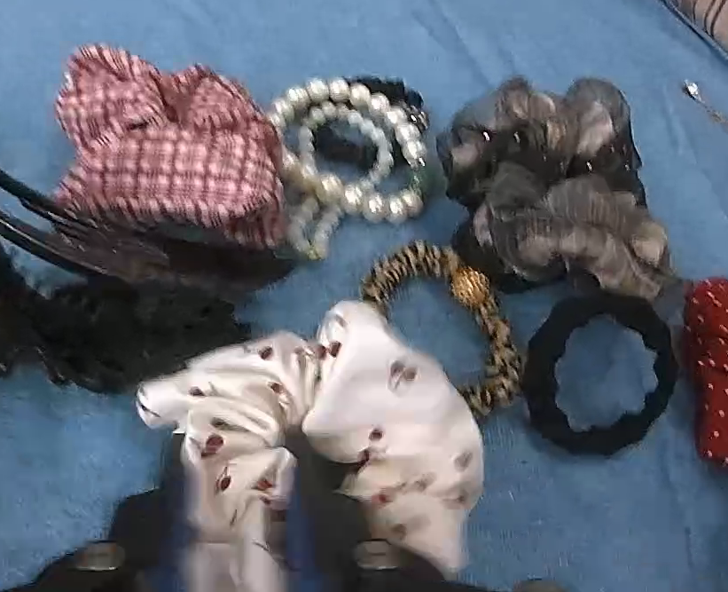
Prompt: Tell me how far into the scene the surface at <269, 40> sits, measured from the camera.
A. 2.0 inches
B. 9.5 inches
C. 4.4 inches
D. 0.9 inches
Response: B

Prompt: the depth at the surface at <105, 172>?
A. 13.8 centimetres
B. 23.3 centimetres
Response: A

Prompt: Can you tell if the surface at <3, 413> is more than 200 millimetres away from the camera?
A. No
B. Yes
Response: A

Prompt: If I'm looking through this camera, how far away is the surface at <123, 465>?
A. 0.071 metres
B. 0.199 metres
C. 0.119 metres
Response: C

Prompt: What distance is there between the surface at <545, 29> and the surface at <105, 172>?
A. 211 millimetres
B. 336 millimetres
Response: B

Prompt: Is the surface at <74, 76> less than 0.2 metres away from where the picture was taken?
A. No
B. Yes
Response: B

